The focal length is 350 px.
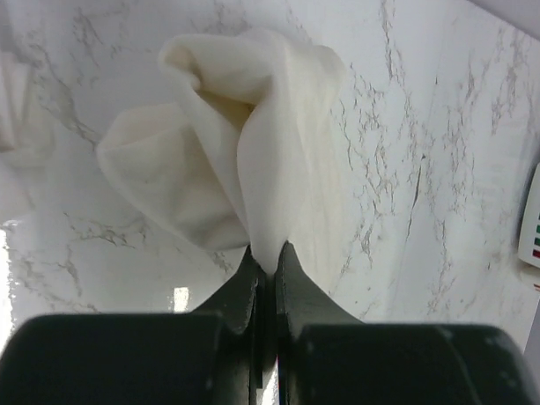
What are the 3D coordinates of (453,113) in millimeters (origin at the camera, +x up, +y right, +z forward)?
(107, 219, 407)

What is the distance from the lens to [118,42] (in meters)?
0.211

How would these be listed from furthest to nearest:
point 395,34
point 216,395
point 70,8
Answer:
point 395,34 > point 70,8 > point 216,395

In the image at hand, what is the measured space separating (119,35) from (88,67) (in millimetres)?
27

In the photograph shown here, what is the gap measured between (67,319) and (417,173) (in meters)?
0.413

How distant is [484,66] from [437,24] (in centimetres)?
10.9

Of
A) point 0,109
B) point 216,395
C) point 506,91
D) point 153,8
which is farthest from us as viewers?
point 506,91

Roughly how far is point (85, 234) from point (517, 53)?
55.1 cm

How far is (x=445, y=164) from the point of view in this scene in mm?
422

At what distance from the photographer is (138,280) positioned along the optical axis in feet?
0.829

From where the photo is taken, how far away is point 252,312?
0.254 feet

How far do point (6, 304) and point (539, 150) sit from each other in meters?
0.712

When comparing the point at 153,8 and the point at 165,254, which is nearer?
the point at 153,8

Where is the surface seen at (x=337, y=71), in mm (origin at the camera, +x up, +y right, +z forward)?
(108, 56, 283)

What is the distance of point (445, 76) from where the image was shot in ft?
1.257

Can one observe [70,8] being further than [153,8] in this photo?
No

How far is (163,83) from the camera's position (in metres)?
0.230

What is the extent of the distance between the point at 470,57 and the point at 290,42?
0.920 ft

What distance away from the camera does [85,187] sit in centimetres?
22.0

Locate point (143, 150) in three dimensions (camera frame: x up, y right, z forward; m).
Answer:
(0.026, -0.063, 0.173)

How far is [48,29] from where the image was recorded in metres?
0.192

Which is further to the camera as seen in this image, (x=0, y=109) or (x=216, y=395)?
(x=0, y=109)

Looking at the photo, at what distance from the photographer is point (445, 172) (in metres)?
0.426
